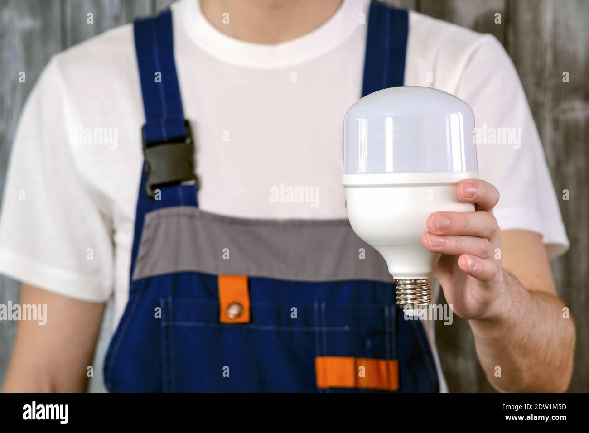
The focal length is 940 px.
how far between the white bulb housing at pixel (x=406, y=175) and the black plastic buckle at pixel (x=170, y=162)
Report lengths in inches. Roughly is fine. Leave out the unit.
13
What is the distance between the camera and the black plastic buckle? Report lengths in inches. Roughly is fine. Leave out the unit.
35
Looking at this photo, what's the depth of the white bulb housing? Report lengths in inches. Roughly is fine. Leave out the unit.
25
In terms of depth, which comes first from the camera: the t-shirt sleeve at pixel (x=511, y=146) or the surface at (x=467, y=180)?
surface at (x=467, y=180)
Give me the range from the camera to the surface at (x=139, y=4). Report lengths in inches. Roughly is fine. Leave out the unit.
44
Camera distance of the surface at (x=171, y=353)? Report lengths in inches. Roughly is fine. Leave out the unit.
35
